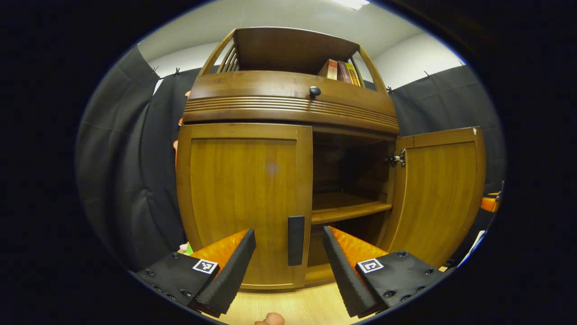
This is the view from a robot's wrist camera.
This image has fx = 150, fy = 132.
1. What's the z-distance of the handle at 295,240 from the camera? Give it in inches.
about 9.7 in
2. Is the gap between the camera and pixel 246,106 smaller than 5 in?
nope
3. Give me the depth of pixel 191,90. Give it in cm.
about 23.1 cm
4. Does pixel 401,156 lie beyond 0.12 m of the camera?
yep
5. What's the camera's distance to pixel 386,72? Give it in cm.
about 96.2 cm
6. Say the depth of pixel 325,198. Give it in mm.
about 484 mm
